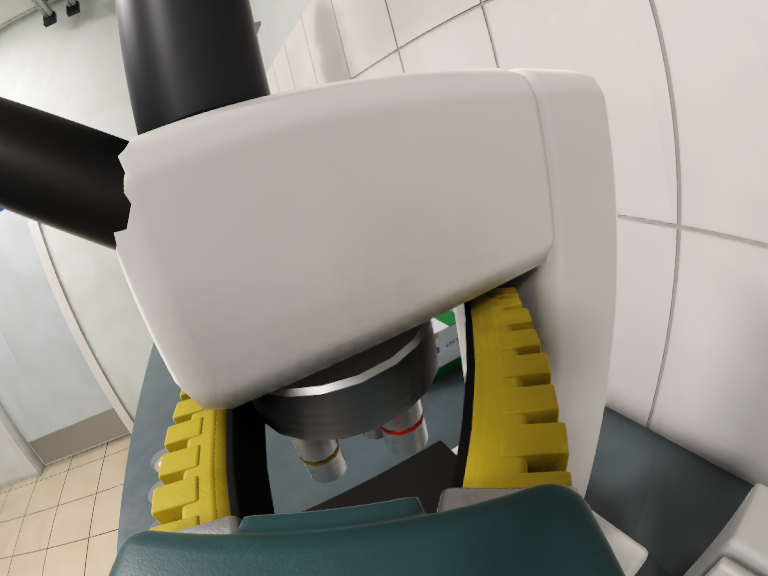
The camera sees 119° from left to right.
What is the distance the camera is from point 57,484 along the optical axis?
4.631ft

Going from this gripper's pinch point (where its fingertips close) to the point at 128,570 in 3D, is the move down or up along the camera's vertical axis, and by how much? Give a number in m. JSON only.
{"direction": "down", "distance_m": 0.020}

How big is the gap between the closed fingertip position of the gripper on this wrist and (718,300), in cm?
31.7

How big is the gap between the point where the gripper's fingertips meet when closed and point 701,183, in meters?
0.301

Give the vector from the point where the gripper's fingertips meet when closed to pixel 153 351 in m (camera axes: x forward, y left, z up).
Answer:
(0.736, 0.625, -0.151)

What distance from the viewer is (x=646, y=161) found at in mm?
256

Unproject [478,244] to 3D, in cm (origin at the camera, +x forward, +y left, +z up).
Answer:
(9.8, -2.6, 1.2)

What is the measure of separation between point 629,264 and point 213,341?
37.2 centimetres

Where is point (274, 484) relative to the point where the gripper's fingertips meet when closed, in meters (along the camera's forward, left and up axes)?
(0.267, 0.127, -0.222)

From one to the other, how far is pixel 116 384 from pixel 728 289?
2413mm

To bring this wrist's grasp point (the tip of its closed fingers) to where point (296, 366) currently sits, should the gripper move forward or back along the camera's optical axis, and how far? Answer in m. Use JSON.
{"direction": "back", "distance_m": 0.054}

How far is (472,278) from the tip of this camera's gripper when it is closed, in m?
0.058

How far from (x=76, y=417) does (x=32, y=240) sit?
3.641 ft

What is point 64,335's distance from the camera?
155.0 centimetres

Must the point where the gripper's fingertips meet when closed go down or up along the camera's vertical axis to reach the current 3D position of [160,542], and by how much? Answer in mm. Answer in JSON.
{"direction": "down", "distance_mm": 17}

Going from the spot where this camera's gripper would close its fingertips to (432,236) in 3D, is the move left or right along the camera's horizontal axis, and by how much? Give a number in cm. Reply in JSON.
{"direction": "right", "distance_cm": 2.2}

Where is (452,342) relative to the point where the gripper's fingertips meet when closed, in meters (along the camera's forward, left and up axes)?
(0.392, -0.110, -0.055)

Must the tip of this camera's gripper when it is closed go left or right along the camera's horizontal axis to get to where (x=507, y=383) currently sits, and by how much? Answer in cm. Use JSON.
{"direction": "right", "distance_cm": 3.9}

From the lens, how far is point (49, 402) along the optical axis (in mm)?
1546

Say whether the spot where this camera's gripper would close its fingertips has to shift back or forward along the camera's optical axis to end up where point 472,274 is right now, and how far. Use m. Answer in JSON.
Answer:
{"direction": "back", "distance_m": 0.039}
